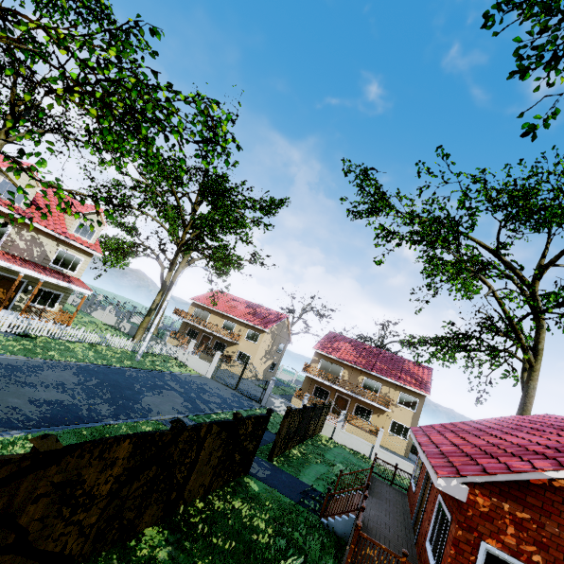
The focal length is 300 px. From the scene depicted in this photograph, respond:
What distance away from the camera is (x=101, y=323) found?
3453 cm

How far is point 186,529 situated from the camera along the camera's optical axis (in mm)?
7643

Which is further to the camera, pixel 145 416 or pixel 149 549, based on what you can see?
pixel 145 416

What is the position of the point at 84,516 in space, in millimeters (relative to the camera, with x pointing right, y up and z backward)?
(-3491, -4159, -5477)

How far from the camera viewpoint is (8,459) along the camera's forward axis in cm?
406

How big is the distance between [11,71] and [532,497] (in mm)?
11590

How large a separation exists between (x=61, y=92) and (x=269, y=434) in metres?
19.3

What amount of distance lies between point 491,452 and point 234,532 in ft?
23.8

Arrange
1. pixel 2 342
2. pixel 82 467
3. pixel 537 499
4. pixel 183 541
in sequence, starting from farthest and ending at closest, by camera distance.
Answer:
pixel 2 342, pixel 183 541, pixel 537 499, pixel 82 467

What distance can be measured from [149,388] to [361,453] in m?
16.5

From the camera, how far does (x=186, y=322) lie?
44.8 m

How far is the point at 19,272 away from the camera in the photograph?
20558mm

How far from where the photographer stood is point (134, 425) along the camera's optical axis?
12655 millimetres

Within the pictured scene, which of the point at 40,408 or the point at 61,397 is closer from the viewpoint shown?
the point at 40,408

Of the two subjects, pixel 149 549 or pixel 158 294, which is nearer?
pixel 149 549

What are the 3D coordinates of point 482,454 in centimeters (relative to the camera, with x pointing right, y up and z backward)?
(546, -469, -809)

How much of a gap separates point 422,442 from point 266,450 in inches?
322

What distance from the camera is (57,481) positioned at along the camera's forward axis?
15.7ft

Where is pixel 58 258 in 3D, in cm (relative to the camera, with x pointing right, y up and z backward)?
(-1618, 169, -2242)

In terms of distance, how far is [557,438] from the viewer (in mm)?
8529

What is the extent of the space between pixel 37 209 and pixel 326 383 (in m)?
31.9

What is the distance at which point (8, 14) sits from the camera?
12.3 ft

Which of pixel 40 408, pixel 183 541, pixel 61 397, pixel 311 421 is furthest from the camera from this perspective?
pixel 311 421
